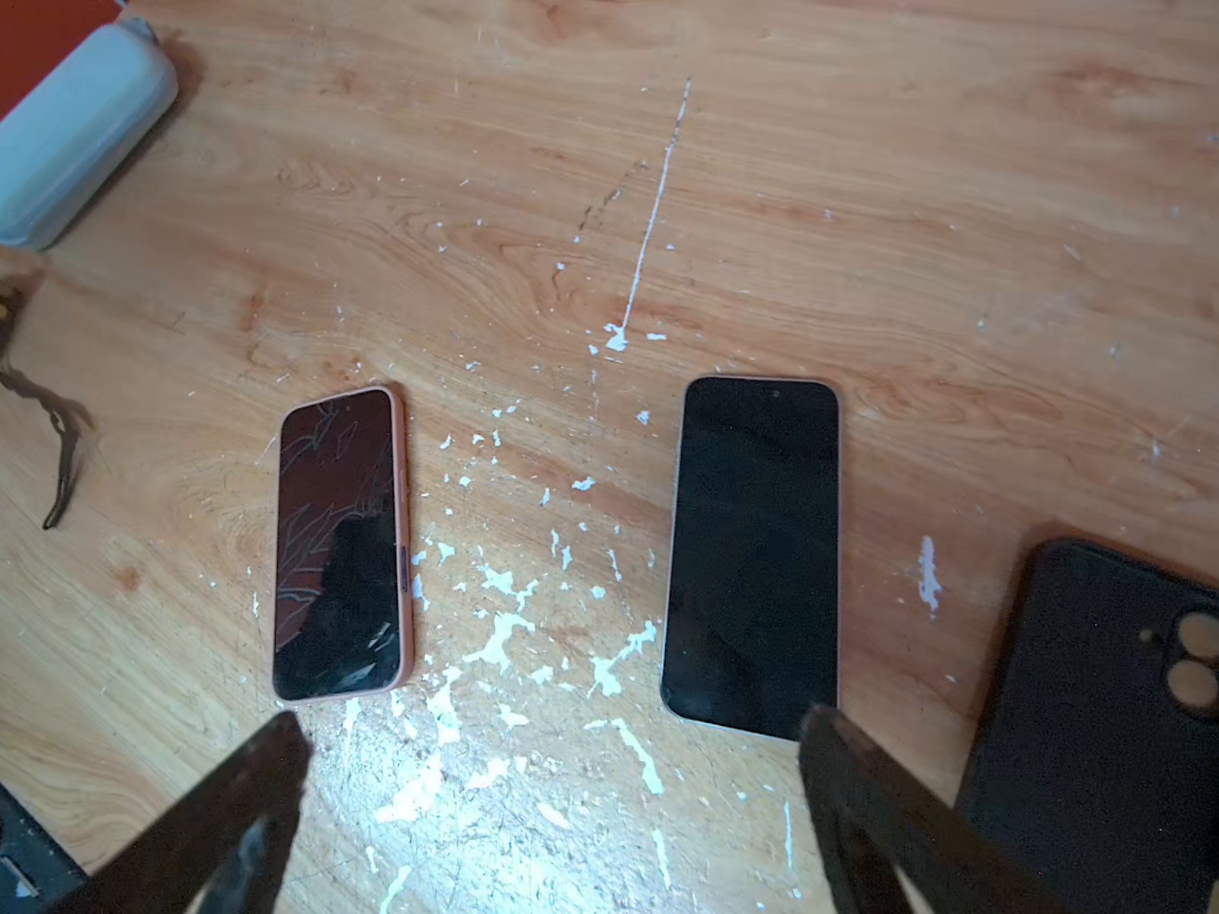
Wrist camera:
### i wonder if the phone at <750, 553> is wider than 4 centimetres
Yep

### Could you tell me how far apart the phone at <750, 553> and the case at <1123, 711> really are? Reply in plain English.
From the phone at <750, 553> to the case at <1123, 711> it is 13.8 centimetres.

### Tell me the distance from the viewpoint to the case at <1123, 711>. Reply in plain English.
The camera sees the case at <1123, 711> at a depth of 19.0 centimetres.

